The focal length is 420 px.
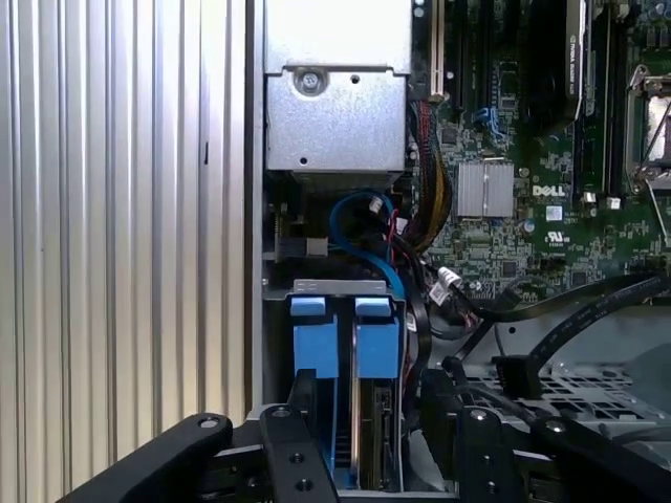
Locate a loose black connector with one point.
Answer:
(507, 372)

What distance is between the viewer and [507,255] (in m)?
0.333

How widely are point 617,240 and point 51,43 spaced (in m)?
0.497

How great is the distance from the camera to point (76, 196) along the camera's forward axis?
35.0 cm

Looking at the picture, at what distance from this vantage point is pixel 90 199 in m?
0.350

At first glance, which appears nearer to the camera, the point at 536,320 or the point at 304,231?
the point at 304,231

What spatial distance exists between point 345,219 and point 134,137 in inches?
8.28

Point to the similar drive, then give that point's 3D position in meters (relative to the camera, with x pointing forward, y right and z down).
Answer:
(316,342), at (0.198, -0.010, 0.041)

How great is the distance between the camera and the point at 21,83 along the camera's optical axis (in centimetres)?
34.7

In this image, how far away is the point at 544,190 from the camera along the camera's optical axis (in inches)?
13.01

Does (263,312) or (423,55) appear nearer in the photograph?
(263,312)

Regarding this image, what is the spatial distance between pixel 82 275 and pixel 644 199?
47.0 centimetres

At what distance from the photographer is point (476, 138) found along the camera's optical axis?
32.7 centimetres

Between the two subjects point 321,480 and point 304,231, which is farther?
point 304,231

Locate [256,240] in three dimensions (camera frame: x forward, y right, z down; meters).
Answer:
(0.184, -0.035, -0.007)

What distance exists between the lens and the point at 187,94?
350mm

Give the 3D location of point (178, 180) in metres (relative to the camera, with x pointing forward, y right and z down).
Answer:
(0.352, -0.134, -0.064)

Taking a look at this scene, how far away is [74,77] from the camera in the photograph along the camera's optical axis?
0.347m

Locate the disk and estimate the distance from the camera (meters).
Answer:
[369,423], 0.205 meters

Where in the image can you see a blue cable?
(333, 226)

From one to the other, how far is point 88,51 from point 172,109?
8.5cm
